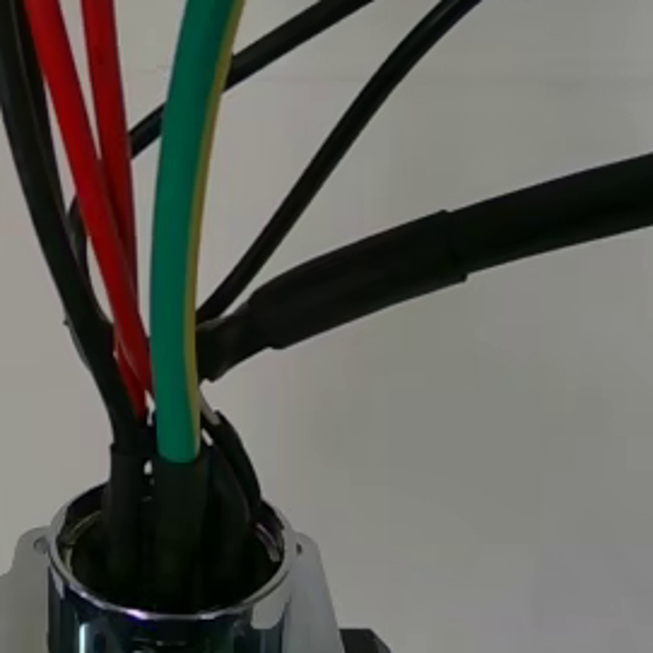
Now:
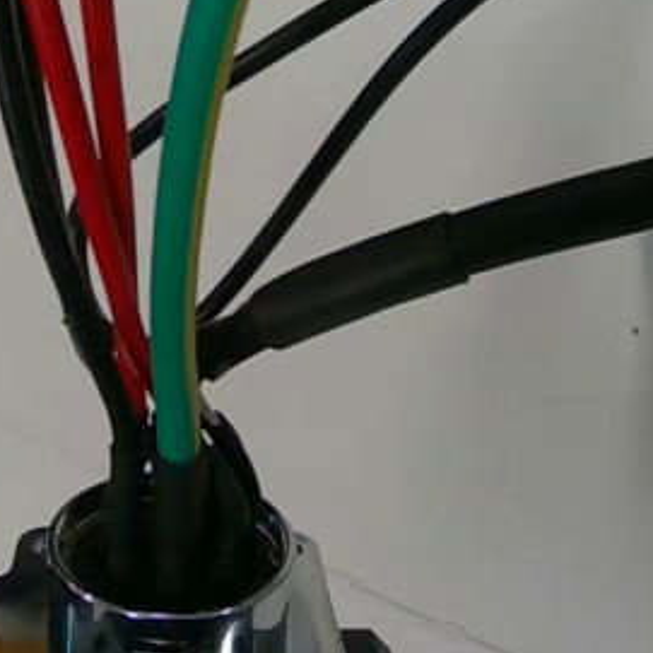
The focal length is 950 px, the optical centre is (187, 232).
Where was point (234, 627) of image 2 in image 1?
moved
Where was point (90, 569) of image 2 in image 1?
on the gripper
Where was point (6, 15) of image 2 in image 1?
on the gripper
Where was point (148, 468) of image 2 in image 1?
on the gripper
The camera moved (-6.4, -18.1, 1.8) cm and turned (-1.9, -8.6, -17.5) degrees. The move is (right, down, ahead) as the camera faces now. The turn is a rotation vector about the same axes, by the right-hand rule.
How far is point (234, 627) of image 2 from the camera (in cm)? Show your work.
Same point in image 1: it moved, so can't triangulate
Depth by eye ≈ 8.7 cm
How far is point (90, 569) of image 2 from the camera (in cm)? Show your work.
Same point in image 1: it moves with the camera, so can't triangulate
Depth by eye ≈ 9.7 cm
